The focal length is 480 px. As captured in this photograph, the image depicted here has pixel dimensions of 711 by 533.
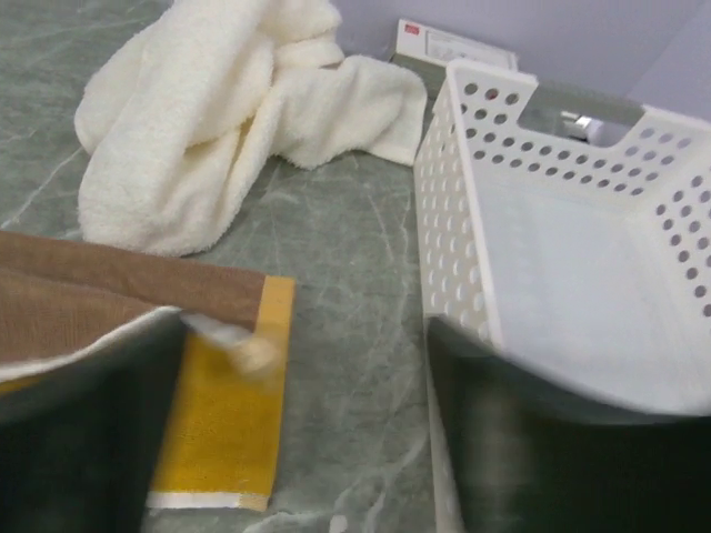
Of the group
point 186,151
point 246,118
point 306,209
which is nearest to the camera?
point 186,151

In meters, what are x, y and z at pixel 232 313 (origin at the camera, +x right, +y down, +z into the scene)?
(-0.059, 0.023, 0.227)

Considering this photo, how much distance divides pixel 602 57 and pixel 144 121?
1.338 ft

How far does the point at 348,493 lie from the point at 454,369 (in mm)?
150

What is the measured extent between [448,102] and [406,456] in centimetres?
20.5

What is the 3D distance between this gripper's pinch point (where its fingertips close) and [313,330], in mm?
119

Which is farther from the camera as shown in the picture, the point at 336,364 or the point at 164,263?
the point at 336,364

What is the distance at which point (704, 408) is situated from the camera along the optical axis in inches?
11.91

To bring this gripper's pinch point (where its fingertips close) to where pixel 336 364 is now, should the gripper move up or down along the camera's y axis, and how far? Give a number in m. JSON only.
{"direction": "down", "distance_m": 0.035}

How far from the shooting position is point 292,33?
323 mm

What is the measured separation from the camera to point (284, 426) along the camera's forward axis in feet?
0.761

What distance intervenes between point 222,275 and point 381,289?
101 mm

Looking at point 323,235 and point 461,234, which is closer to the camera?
point 461,234

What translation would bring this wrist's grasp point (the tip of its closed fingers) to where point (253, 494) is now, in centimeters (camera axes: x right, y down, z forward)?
(-2.7, 7.7, 5.0)

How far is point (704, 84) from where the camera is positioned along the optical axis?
39.1cm

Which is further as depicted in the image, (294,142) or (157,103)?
(294,142)

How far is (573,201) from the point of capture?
39.0cm

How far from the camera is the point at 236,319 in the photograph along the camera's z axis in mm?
226

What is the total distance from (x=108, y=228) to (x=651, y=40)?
18.41 inches

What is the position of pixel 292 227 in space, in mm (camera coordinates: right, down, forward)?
(-40, -25, 304)

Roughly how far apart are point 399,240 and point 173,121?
6.15 inches

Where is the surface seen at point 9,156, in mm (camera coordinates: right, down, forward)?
(-209, -67, 275)

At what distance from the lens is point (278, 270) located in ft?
0.926

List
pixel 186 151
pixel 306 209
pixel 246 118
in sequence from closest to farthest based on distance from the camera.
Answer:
pixel 186 151
pixel 246 118
pixel 306 209

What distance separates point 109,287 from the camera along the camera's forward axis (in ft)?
0.715

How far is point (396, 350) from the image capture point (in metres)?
0.274

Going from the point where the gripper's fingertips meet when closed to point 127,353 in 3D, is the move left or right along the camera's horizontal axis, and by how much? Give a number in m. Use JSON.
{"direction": "left", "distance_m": 0.034}
